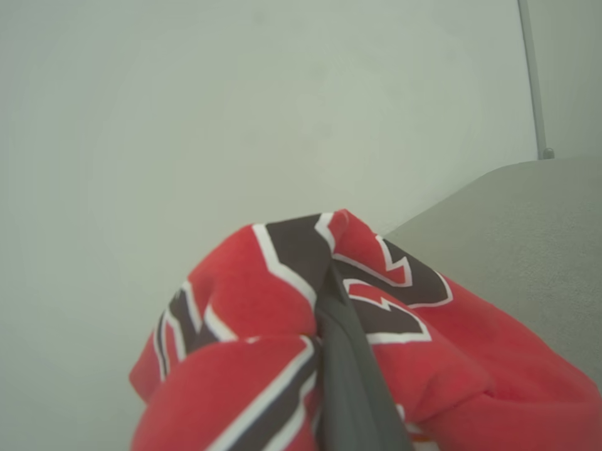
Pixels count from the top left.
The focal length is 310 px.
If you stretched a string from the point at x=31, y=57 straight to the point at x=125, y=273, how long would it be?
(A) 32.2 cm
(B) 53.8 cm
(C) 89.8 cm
(A) 32.2 cm
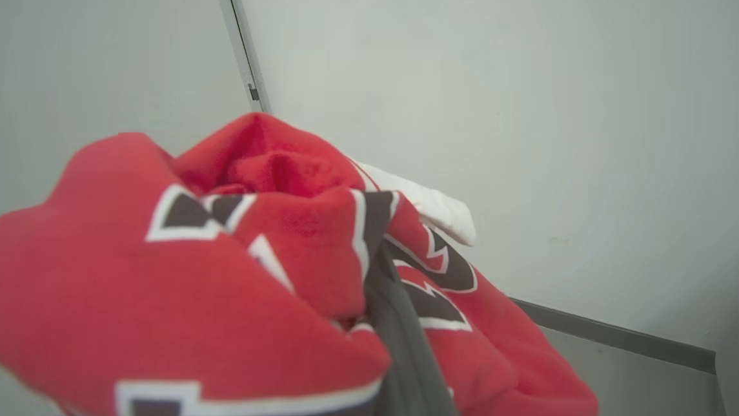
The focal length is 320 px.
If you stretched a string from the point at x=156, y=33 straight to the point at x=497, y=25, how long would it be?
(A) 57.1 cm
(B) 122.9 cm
(A) 57.1 cm
